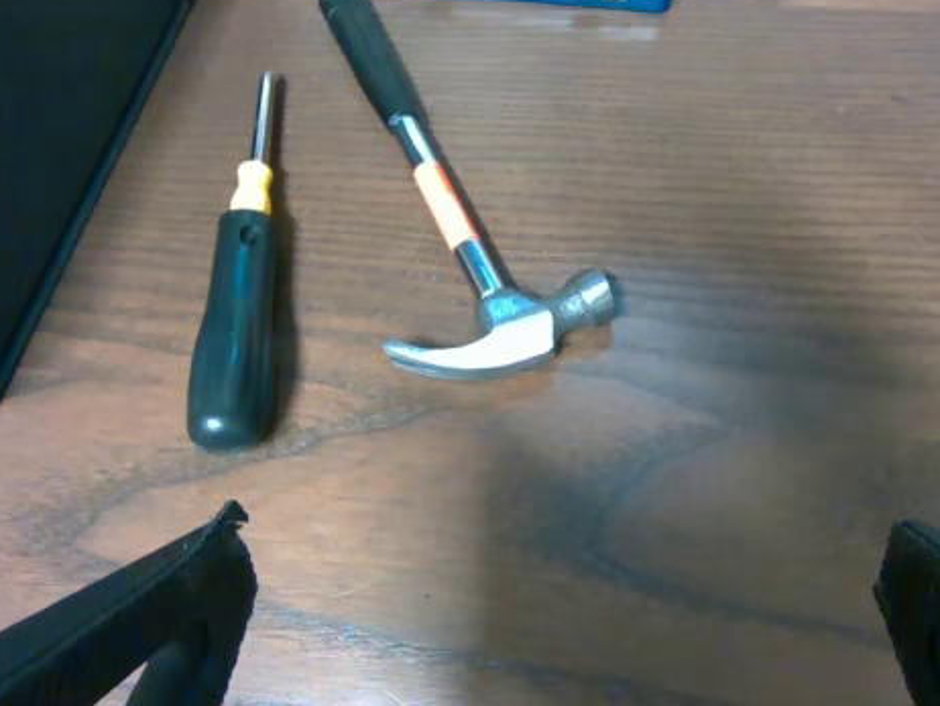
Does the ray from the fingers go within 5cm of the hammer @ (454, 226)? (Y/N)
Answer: Y
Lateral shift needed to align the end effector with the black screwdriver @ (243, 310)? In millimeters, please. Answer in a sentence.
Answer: The left/right displacement of the black screwdriver @ (243, 310) relative to the tool tip is 92mm to the left.
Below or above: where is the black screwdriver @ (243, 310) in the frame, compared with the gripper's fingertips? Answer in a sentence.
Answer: The black screwdriver @ (243, 310) appears above the gripper's fingertips in the frame.
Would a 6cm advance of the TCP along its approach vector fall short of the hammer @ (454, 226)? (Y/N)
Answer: Y
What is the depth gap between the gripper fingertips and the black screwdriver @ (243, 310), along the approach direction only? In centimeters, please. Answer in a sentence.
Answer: The black screwdriver @ (243, 310) lies ahead of the gripper tips, along the gripper axis, by 10.4cm.
